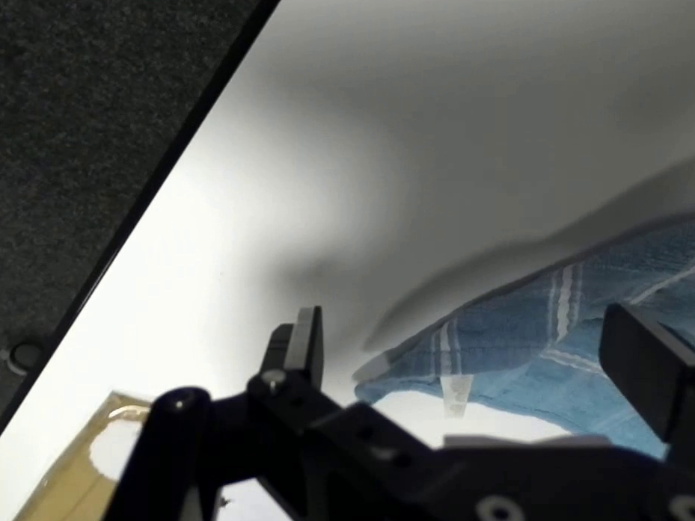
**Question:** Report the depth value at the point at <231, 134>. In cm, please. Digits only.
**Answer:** 19.2

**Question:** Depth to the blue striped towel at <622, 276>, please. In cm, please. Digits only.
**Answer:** 23.8

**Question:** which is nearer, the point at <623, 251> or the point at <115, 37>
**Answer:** point at <623, 251>

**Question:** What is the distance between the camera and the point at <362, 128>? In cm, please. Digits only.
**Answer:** 19.7

